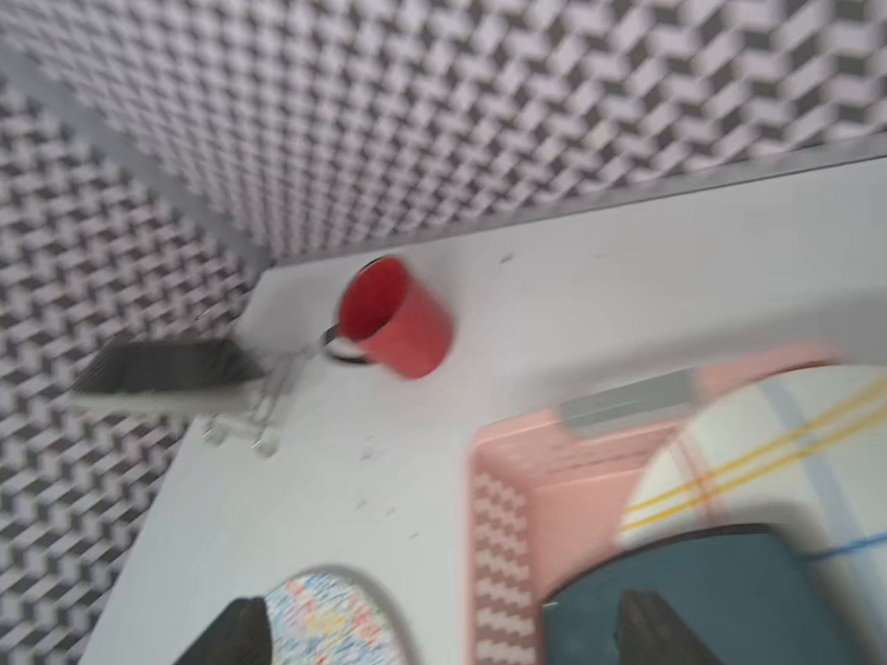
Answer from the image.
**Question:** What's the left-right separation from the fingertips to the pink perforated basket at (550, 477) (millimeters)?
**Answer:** Right by 101 mm.

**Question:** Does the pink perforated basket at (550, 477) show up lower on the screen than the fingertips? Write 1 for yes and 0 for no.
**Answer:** 0.

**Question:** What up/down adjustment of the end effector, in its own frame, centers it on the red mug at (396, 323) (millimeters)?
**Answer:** Down by 124 mm.

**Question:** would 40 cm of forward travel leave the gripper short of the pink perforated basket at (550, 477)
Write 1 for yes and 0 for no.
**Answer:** 0

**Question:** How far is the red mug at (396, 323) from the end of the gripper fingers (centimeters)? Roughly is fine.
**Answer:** 36 cm.

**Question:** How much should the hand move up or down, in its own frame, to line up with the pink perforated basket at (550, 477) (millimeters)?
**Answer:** Down by 164 mm.

